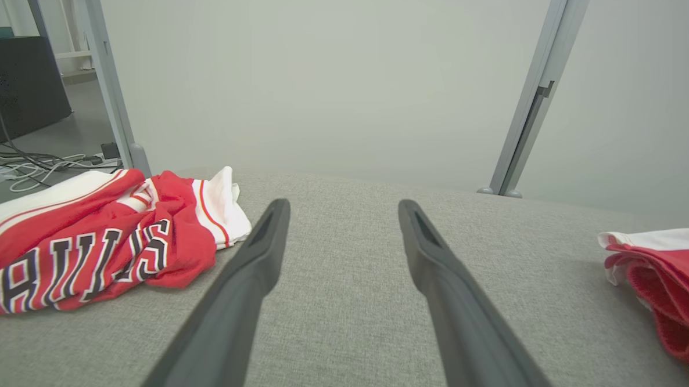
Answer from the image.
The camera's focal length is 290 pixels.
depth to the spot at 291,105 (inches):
26.2
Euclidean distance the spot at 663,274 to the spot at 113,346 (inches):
15.2
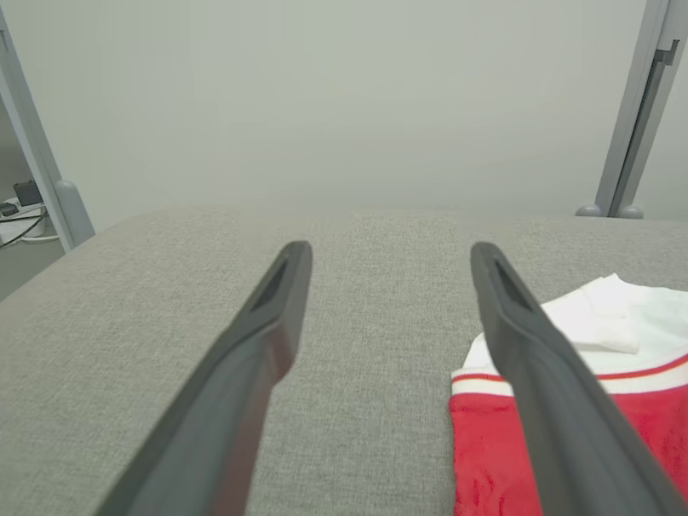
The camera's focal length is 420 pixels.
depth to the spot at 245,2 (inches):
22.9
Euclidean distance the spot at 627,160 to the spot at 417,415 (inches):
23.9
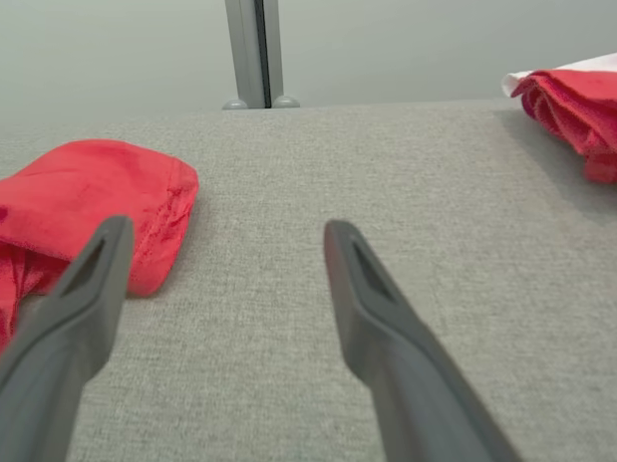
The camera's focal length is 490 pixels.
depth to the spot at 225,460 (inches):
6.0
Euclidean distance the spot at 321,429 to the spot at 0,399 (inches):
4.6
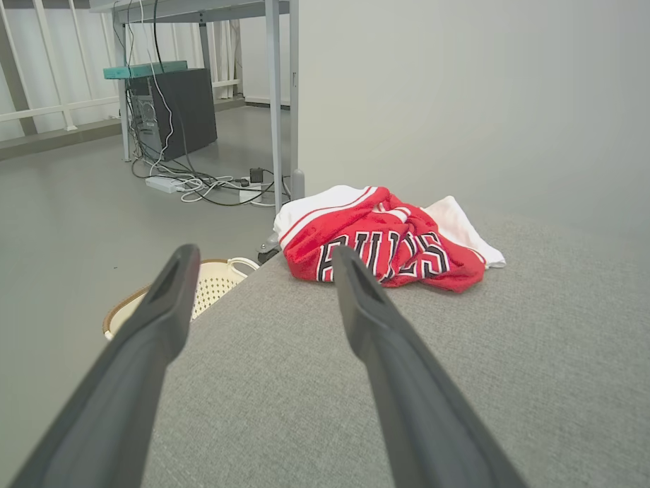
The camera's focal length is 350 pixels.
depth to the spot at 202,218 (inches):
48.7
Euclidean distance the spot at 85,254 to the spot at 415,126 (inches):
41.6
